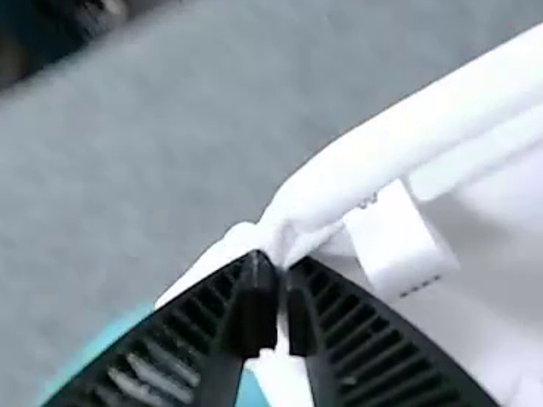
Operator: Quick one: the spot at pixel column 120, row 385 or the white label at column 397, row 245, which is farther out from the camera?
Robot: The white label at column 397, row 245.
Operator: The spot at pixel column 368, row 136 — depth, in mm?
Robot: ~137 millimetres.
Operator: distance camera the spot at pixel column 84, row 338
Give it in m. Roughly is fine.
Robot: ~0.50 metres.
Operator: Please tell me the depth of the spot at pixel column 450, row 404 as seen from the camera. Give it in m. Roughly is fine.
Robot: ~0.09 metres.
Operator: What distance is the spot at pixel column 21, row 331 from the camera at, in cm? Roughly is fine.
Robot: ~54 centimetres.
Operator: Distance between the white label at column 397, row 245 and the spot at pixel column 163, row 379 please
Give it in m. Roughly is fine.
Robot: ~0.06 metres.
